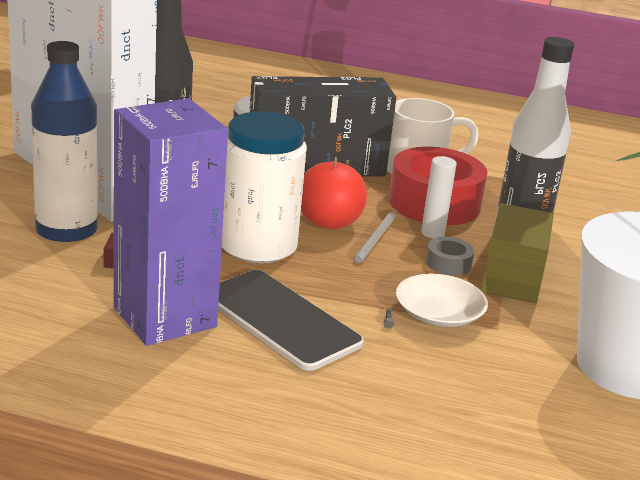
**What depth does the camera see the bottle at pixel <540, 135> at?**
The camera is 1.153 m from the bottle at pixel <540, 135>.

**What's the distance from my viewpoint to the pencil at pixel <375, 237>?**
Roughly 1.202 m.

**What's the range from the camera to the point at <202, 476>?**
Looks like 0.709 m.

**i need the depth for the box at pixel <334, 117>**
The box at pixel <334, 117> sits about 1.306 m away.

